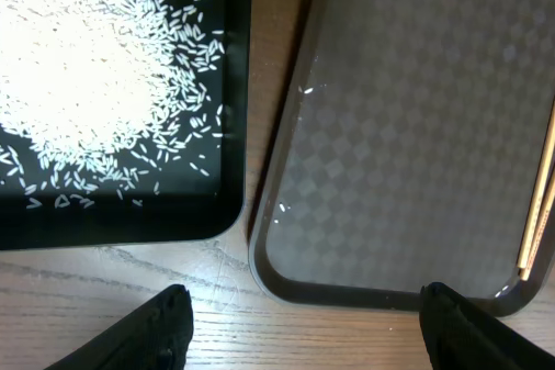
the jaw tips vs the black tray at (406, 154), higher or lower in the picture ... lower
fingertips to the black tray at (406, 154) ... 8 inches
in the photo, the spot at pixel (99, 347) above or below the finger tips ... below
